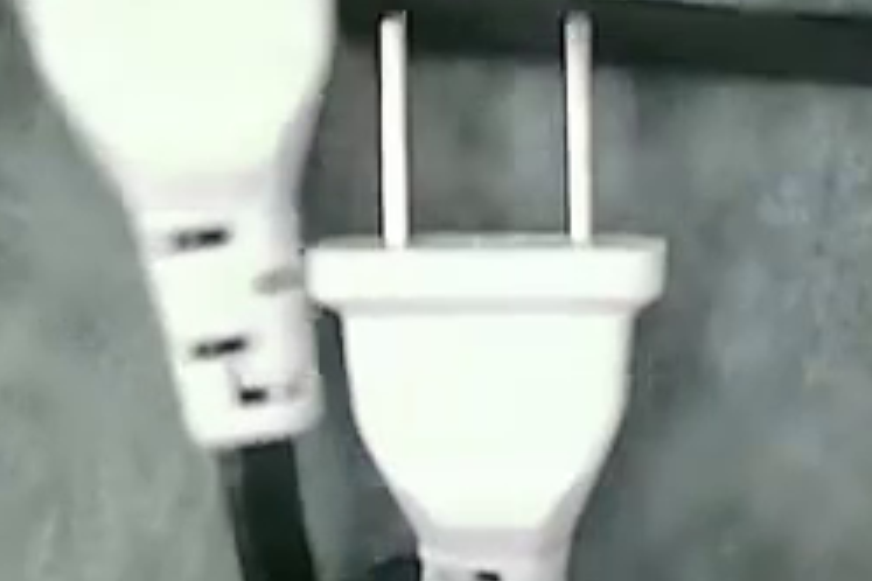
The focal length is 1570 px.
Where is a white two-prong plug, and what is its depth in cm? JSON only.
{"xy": [488, 348], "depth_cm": 10.8}
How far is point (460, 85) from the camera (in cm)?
12.2
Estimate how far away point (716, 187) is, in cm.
12.5
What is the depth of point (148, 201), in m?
0.106
